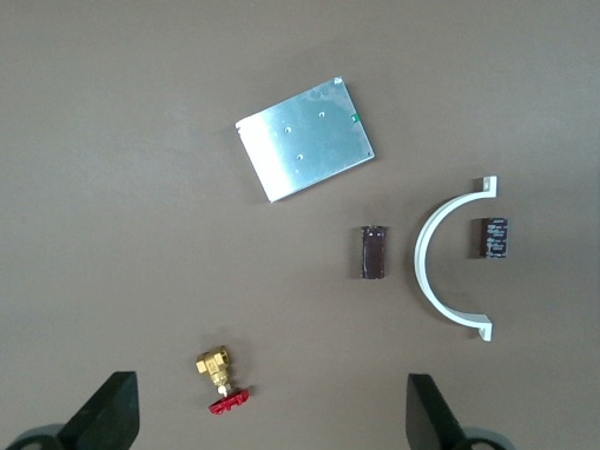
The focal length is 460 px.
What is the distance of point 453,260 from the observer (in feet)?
1.862

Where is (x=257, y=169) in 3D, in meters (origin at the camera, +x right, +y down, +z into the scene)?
(-0.048, -0.064, 0.524)

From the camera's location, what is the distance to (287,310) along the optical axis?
1.898 ft

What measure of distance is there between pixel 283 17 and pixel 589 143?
0.400m

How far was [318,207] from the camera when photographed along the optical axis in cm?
56.4

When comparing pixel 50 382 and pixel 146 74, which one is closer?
pixel 146 74

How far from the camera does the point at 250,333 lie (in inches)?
22.93

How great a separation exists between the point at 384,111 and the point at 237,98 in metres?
0.178

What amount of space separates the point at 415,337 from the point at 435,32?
37.4 cm

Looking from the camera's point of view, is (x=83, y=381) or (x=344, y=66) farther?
(x=83, y=381)

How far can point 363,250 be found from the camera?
54.8 cm

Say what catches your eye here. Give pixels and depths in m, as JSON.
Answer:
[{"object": "small dark capacitor", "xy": [494, 237], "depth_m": 0.535}]

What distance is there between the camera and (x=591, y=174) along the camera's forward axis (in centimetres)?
55.3

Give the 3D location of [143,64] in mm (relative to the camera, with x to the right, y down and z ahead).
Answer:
(-189, -194, 549)

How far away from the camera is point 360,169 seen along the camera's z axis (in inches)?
21.99

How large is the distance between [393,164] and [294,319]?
230 millimetres

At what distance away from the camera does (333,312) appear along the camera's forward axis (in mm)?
578
